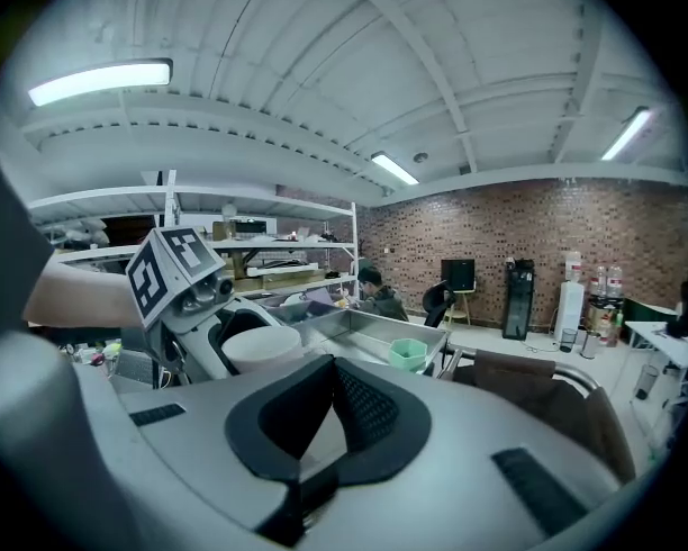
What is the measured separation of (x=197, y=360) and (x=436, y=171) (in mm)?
3809

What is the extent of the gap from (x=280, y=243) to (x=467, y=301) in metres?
3.136

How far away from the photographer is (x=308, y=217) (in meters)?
2.183

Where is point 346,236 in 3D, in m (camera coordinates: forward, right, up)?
(4.347, 0.077, 1.016)

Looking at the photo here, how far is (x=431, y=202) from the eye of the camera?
297.5 cm

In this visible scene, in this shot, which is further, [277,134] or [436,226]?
[436,226]

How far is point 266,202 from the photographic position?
1.398 m

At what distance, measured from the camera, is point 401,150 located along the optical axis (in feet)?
7.024

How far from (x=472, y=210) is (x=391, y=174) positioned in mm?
1660

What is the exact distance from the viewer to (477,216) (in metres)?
2.448

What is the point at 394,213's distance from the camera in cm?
352.3

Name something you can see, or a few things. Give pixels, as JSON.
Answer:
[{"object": "brick wall", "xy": [518, 231]}, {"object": "white ceiling", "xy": [316, 89]}]

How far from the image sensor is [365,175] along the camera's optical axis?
302.8cm

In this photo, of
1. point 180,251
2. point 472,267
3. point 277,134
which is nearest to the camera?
point 180,251

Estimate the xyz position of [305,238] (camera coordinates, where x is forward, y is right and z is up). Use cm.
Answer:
(170.9, -40.4, 38.2)

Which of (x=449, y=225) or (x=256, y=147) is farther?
(x=449, y=225)

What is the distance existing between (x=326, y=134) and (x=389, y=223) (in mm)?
2287

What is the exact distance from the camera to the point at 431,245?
3.058 metres
